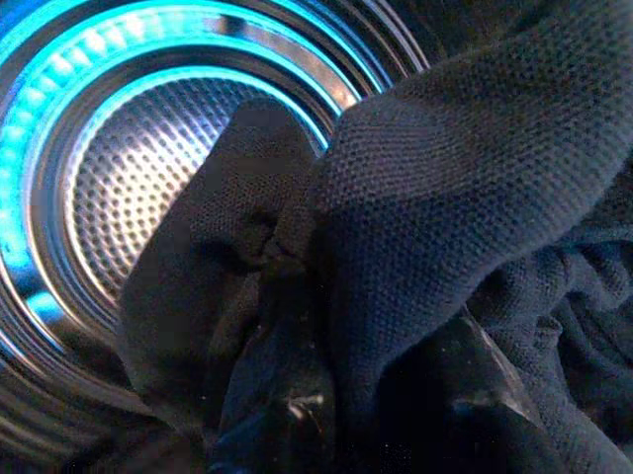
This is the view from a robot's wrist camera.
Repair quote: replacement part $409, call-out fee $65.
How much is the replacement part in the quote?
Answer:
$409
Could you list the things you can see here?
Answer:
A shiny metal drum, dark textured fabric and the dark tips of a gripper.
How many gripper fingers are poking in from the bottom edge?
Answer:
Two
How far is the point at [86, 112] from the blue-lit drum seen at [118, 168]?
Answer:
6.3 centimetres
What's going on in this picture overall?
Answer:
Dark, textured cloth is bunched up in front of a round, shiny metal drum, like the inside of a washer or dryer. A bright blue-cyan glow reflects off the drum's rings, and two dark gripper fingers are at the bottom against the fabric.
